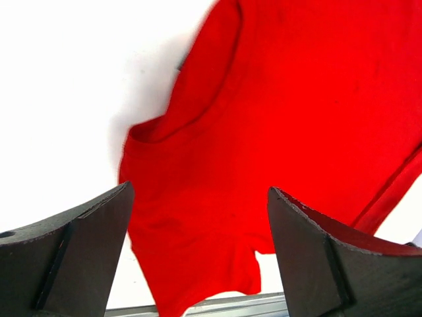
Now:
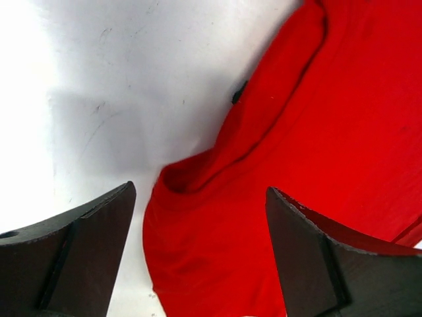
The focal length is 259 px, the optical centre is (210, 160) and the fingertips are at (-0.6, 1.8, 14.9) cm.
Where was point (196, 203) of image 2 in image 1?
[160, 159]
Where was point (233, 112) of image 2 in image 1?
[181, 78]
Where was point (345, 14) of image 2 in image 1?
[253, 2]
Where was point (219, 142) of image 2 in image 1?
[172, 103]
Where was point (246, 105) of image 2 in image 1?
[191, 73]
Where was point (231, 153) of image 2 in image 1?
[184, 114]
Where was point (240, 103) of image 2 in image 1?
[185, 71]
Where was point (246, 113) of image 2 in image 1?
[190, 78]
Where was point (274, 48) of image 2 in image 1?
[204, 27]
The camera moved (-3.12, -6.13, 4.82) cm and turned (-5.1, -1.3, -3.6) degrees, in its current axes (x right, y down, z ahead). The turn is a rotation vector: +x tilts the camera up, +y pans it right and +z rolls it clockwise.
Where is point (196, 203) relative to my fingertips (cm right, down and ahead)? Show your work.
Match in image 1: (160, 159)
Lens distortion: small
Corrected for the turn = (160, 159) rotated by (5.1, 1.3, 3.6) degrees = (167, 133)
Shift in y = 133 - 203 = -70 px
Pixels from centre = 133 - 160 = -27 px
Depth = (focal length * move down - pixels from centre * move ahead) / shift = (259 * (-6.13) - (-27) * 4.82) / (-70) = (-1587.67 - (-130.14)) / (-70) = -1457.53 / (-70) = 20.8 cm
Right of the camera = (x - centre x) * depth / focal length = (196 - 210) * 20.8 / 259 = -1.1 cm
Down from the camera = (y - centre y) * depth / focal length = (203 - 160) * 20.8 / 259 = 3.5 cm
Offset = (right, down, depth) - fingertips = (-1.1, 3.5, 20.8) - (-0.6, 1.8, 14.9) = (-0.5, 1.7, 5.9) cm
Would the fingertips close on that exact spot? no
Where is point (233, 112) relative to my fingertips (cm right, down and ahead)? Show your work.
Match in image 1: (181, 78)
Lens distortion: small
Corrected for the turn = (181, 78) rotated by (5.1, 1.3, 3.6) degrees = (192, 50)
Shift in y = 50 - 112 = -62 px
Pixels from centre = 50 - 160 = -110 px
Depth = (focal length * move down - pixels from centre * move ahead) / shift = (259 * (-6.13) - (-110) * 4.82) / (-62) = (-1587.67 - (-530.2)) / (-62) = -1057.47 / (-62) = 17.1 cm
Right of the camera = (x - centre x) * depth / focal length = (233 - 210) * 17.1 / 259 = 1.5 cm
Down from the camera = (y - centre y) * depth / focal length = (112 - 160) * 17.1 / 259 = -3.2 cm
Offset = (right, down, depth) - fingertips = (1.5, -3.2, 17.1) - (-0.6, 1.8, 14.9) = (2.1, -5.0, 2.2) cm
Would the fingertips close on that exact spot? no
